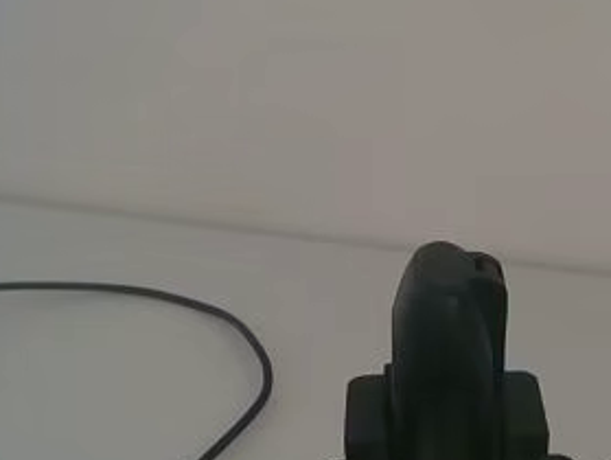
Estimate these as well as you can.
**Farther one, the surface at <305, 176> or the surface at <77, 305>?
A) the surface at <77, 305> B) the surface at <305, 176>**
B) the surface at <305, 176>

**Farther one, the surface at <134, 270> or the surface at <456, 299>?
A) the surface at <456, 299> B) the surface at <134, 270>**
B) the surface at <134, 270>

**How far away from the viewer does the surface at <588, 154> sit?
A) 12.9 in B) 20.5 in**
B) 20.5 in

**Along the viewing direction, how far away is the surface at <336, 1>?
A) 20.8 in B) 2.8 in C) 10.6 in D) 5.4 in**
A) 20.8 in

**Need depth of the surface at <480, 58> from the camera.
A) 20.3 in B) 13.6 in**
A) 20.3 in

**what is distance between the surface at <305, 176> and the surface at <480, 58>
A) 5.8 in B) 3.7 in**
A) 5.8 in

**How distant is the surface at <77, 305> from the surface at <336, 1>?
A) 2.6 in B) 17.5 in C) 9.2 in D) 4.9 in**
C) 9.2 in

